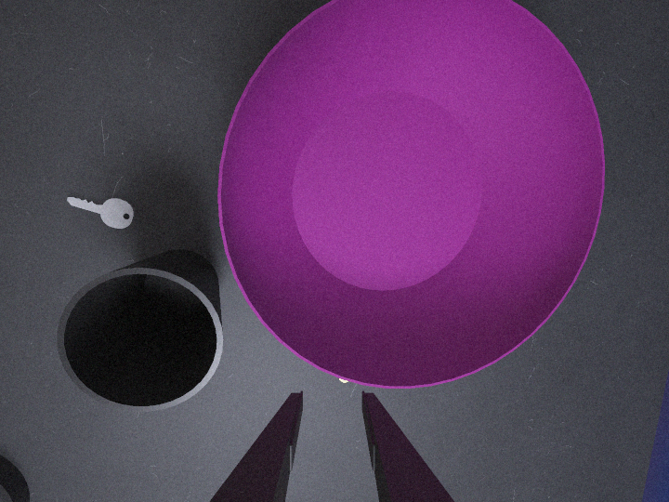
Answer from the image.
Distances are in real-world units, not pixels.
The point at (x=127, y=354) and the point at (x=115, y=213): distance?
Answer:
3.7 inches
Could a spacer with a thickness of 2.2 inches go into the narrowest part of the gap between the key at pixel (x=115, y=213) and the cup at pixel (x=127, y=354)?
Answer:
no
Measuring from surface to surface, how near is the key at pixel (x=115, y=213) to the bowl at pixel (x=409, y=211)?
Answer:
3.2 inches
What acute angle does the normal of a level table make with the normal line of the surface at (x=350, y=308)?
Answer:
47 degrees
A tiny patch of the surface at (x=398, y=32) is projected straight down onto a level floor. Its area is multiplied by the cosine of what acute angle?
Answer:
56 degrees
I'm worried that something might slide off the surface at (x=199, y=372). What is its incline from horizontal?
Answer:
83 degrees
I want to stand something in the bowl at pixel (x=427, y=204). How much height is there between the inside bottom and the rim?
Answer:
2.6 inches
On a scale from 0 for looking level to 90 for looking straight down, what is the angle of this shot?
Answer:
74 degrees
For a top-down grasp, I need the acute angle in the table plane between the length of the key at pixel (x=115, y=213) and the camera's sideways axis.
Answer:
20 degrees
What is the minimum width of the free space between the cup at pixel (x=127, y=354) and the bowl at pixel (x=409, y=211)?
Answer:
0.5 inches
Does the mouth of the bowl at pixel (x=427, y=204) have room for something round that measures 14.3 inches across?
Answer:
no
